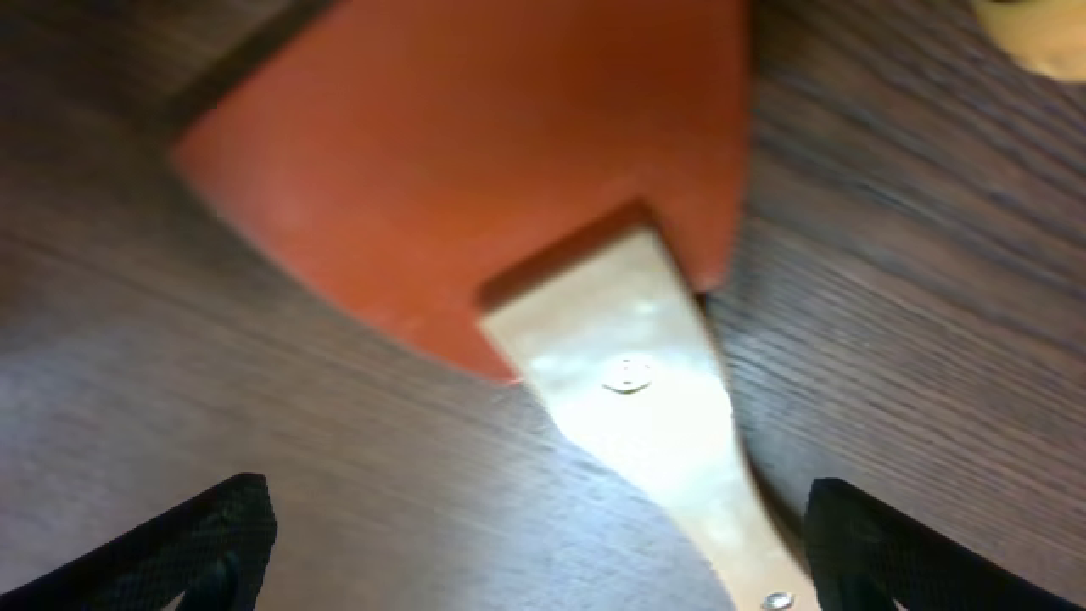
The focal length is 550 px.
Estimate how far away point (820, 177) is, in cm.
10.0
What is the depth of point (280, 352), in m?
0.125
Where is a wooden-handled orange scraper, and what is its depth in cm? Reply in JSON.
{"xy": [472, 155], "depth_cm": 9.1}
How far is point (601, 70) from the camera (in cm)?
8.4
